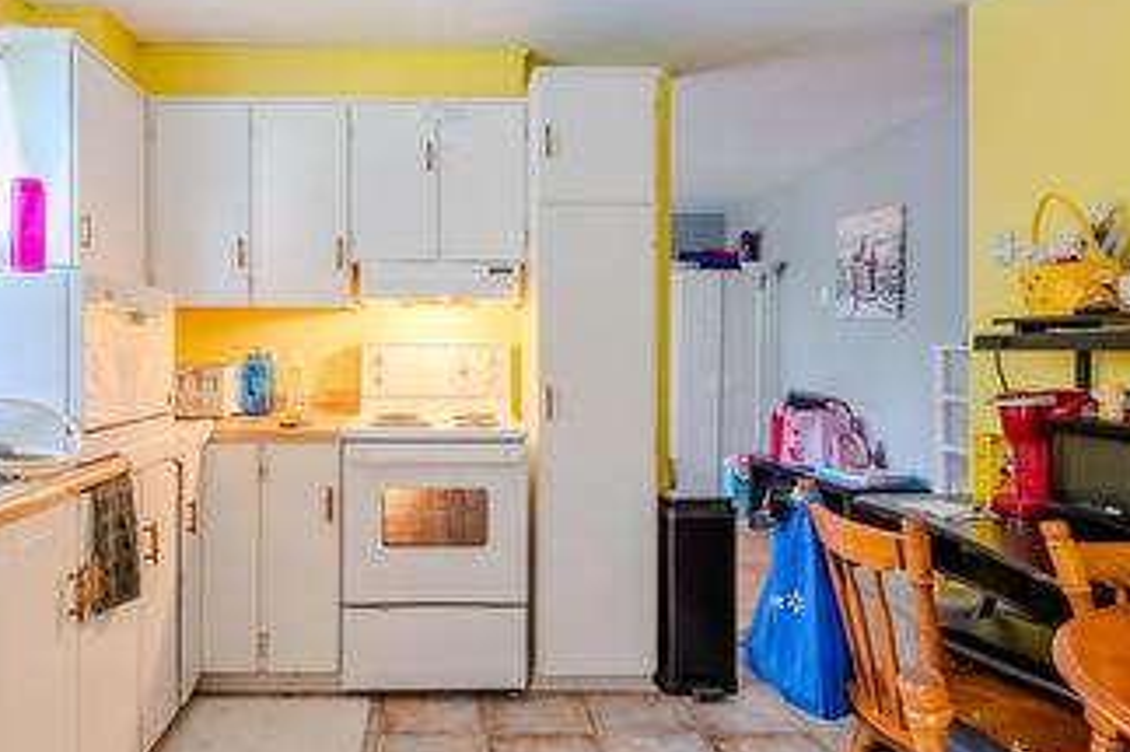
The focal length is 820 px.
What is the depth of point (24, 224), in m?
2.46
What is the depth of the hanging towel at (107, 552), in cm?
209.4
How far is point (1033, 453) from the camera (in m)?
2.22
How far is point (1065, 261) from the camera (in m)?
2.36
